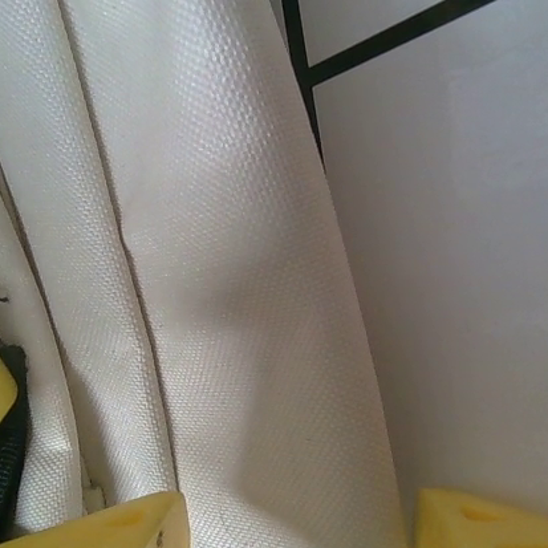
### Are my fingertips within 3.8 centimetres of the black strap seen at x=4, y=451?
no

